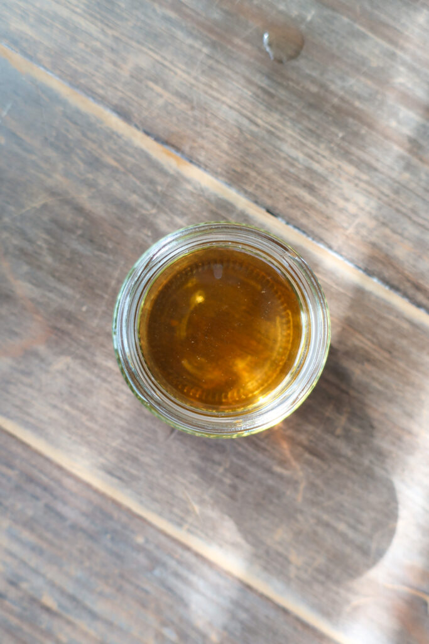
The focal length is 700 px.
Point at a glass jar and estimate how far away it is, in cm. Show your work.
Position in the image: (271, 399)
Opposite edges: (132, 270), (311, 390)
Size in pixels = sqrt((311 - 132)^2 + (390 - 270)^2) = 216 px
Actual size ≈ 7.1 cm
Distance = focal length * actual size / size in pixels = 700 * 7.1 / 216 = 23.0 cm
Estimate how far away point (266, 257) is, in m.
0.235
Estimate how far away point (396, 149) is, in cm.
23.8
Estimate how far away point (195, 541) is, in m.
0.243
